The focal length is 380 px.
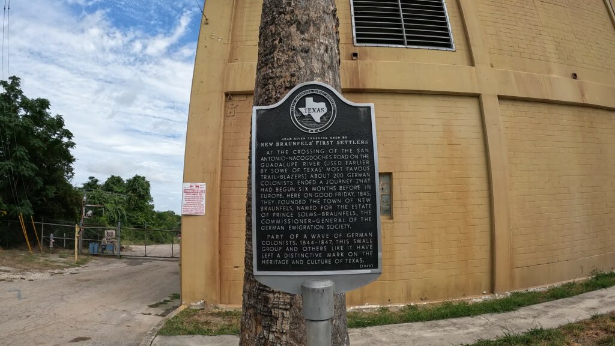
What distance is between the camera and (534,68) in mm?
8133

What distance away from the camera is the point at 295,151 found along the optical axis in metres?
2.71

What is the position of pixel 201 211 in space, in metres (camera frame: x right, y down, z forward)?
(-1.99, 0.71, 7.04)

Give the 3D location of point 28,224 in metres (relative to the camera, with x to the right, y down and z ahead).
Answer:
(-13.23, 2.46, 17.80)

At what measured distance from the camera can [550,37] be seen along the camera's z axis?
8.53 metres

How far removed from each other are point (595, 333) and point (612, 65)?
7735 millimetres

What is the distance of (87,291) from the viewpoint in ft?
29.4

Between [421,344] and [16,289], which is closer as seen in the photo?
[421,344]

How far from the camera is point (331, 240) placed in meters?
2.57

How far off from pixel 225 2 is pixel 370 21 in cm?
309

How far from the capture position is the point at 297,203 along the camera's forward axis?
2.62m

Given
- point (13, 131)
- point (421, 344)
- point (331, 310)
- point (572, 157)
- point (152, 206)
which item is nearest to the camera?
point (331, 310)

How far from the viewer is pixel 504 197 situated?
288 inches

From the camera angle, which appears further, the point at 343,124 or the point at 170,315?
the point at 170,315

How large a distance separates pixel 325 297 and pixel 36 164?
67.8ft

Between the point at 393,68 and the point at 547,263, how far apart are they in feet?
16.6

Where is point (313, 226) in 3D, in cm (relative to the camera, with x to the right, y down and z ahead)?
(4, 37, 259)

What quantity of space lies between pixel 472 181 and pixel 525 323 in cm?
287

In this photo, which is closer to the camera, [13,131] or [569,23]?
[569,23]

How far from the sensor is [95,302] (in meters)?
7.85

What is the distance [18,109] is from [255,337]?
20.7 metres

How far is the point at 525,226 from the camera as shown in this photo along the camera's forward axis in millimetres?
7508

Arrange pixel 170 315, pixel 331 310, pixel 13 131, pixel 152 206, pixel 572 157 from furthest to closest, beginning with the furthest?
pixel 152 206, pixel 13 131, pixel 572 157, pixel 170 315, pixel 331 310
